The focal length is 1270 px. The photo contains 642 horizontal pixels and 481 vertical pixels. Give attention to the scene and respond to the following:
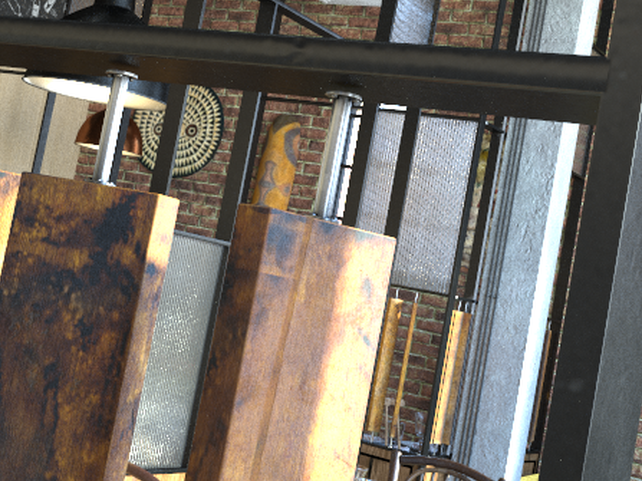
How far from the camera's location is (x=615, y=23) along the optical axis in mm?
346

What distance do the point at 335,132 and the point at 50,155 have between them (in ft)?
24.4

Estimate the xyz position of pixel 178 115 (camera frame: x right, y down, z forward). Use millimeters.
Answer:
(-344, -303, 3060)

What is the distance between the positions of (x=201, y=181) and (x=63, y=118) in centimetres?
100

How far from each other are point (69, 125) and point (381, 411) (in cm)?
361

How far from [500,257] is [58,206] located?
4.63m

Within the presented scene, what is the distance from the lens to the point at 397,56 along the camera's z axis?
0.37 m

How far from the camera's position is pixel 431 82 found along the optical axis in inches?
14.5

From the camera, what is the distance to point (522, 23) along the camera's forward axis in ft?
16.7

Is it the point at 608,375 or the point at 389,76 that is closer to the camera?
the point at 608,375

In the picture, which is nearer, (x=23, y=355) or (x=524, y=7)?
(x=23, y=355)

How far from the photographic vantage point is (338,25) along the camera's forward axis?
282 inches

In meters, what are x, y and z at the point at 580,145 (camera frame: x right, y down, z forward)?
(1.18, -0.44, 6.01)

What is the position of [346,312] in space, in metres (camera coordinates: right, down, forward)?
(0.01, 0.02, 0.41)

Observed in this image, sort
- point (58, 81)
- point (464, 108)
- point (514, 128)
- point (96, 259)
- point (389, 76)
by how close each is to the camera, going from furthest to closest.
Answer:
point (514, 128) → point (58, 81) → point (96, 259) → point (464, 108) → point (389, 76)

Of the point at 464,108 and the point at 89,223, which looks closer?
the point at 464,108

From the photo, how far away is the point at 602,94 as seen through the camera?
345 millimetres

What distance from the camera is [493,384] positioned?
4.97m

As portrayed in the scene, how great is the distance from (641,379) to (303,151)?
6808 millimetres

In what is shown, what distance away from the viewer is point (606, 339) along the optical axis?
1.11ft

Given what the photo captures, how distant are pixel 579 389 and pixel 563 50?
479cm

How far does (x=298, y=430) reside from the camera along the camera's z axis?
397 mm

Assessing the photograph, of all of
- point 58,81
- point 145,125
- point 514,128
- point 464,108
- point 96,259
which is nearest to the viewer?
point 464,108
